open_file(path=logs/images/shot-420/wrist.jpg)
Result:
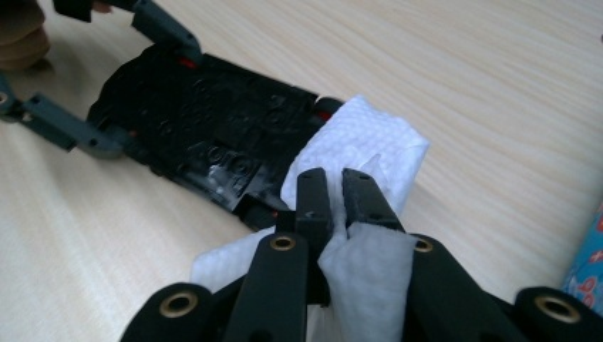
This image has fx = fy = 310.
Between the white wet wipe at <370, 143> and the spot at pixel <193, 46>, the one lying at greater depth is the spot at pixel <193, 46>.
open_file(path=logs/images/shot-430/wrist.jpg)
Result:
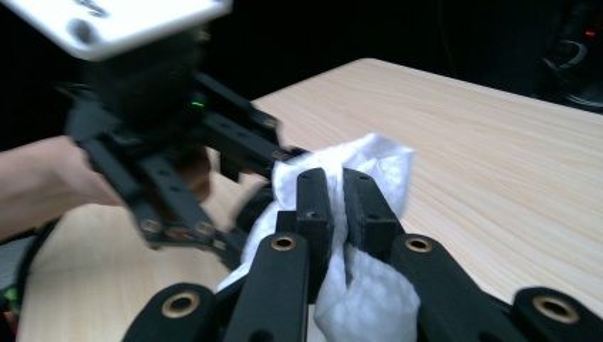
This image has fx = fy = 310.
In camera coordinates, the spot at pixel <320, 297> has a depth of 7.1 cm.
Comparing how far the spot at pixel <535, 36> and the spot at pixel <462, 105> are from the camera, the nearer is the spot at pixel <462, 105>.
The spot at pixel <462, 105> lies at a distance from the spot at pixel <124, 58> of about 42.0 cm.
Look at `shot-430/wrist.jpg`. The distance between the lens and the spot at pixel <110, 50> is 10.2 cm.
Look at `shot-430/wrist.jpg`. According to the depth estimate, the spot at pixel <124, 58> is 11.1 cm from the camera.
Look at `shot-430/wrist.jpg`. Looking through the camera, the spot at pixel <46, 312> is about 25.7 cm away.
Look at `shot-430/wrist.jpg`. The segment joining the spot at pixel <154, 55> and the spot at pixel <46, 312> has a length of 26.5 cm.
